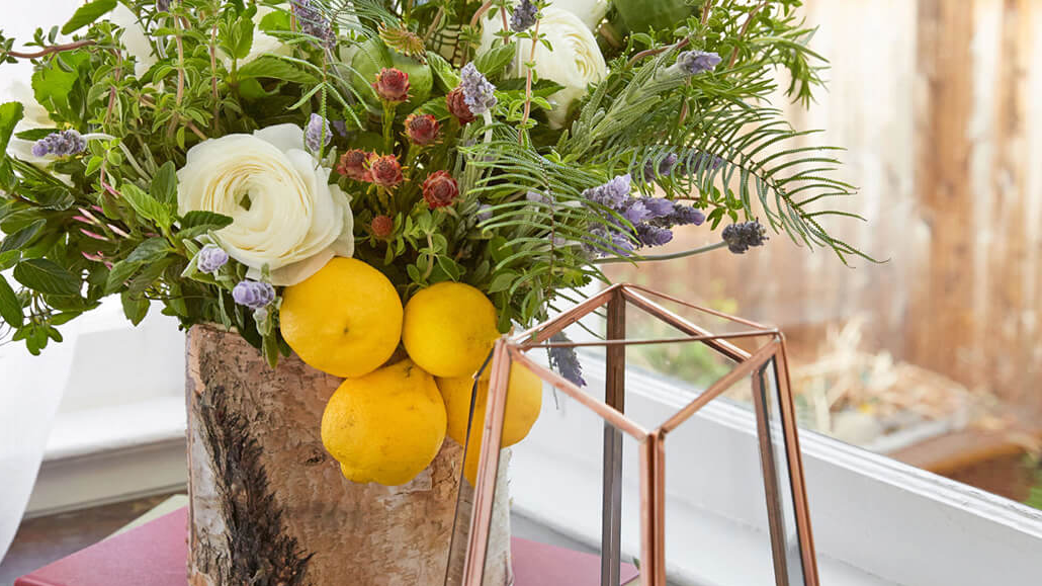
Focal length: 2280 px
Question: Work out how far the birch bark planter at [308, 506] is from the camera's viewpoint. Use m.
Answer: 1.067

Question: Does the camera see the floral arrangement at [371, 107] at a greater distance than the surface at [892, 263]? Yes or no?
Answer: No

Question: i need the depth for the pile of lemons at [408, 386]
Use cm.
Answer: 99.6

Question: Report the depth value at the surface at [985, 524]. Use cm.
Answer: 116.8

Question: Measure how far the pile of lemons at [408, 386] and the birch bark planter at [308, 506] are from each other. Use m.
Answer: 0.104

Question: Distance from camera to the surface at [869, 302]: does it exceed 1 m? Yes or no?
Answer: Yes

